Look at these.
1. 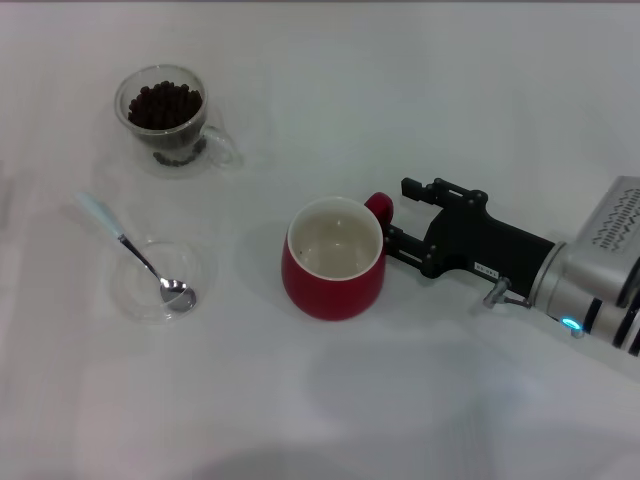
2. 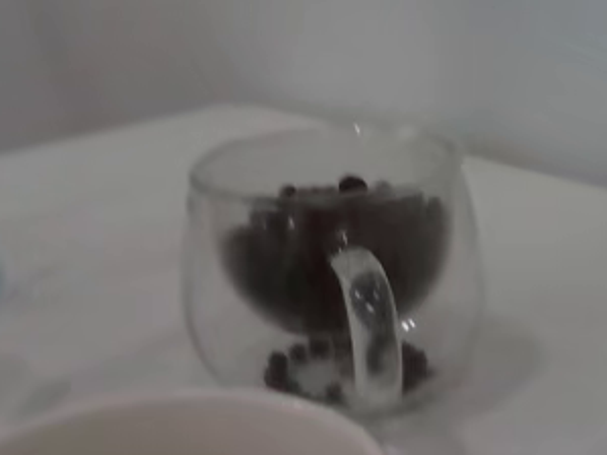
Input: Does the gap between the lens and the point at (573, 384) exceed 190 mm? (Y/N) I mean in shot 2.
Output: Y
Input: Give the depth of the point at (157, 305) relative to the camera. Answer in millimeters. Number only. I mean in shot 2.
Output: 488
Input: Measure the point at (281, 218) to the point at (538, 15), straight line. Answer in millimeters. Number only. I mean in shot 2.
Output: 270
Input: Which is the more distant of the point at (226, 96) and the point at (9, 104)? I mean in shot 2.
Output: point at (9, 104)
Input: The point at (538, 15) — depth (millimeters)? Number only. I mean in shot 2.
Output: 580
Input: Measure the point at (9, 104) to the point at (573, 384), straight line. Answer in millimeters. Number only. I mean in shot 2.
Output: 665
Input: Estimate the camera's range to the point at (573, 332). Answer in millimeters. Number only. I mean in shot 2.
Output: 441
